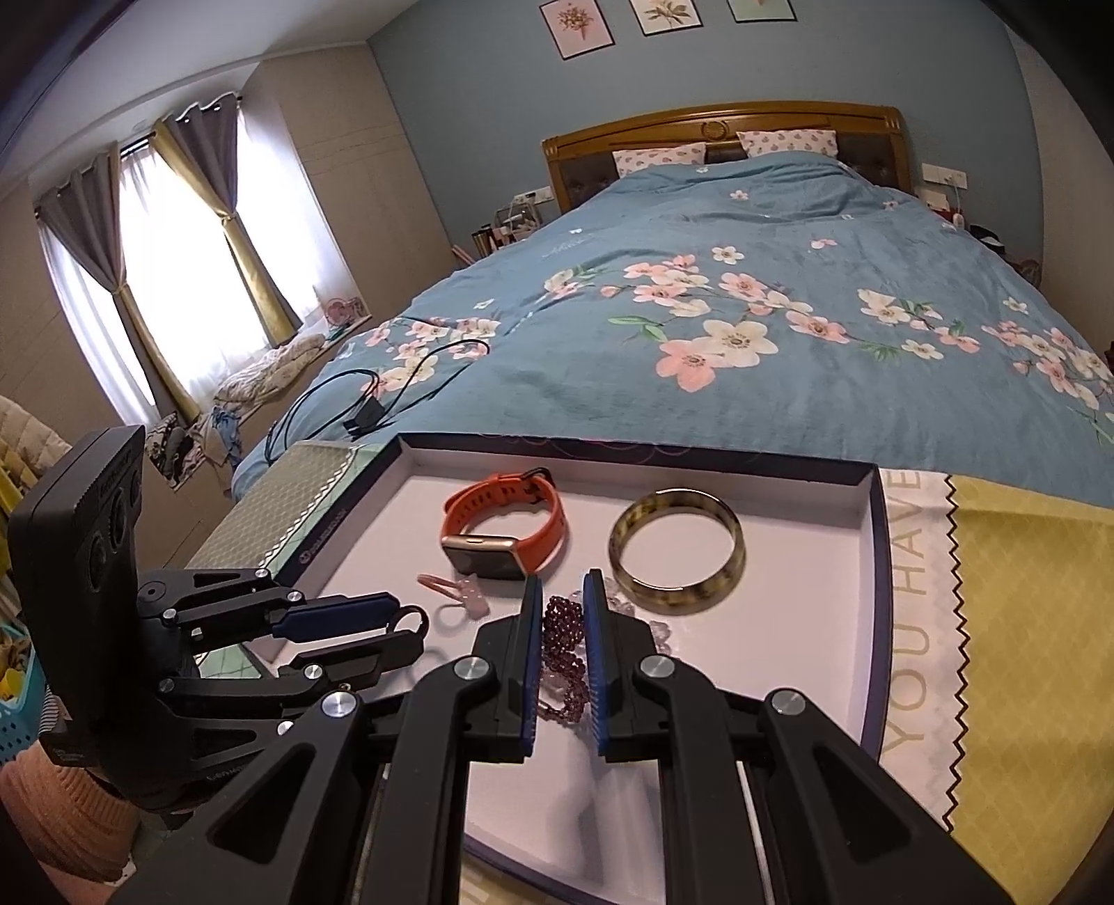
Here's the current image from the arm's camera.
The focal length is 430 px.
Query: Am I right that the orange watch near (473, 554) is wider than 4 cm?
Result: Yes
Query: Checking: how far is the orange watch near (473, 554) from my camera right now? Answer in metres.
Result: 0.199
